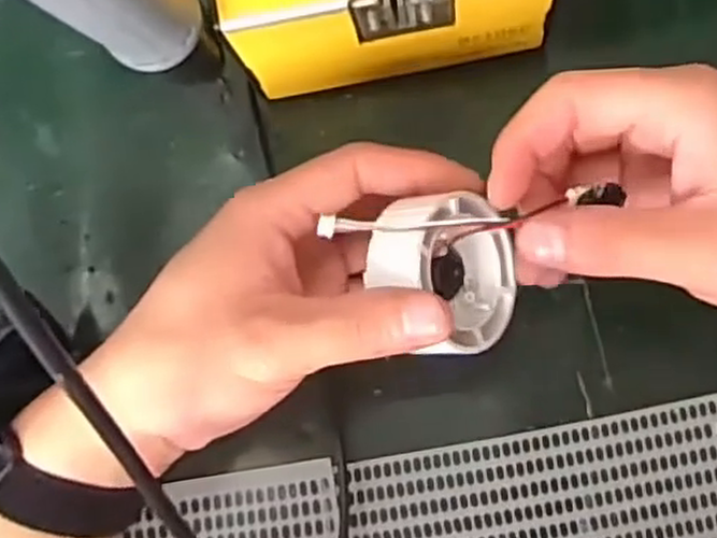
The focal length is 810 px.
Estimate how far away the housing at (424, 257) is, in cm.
27.4
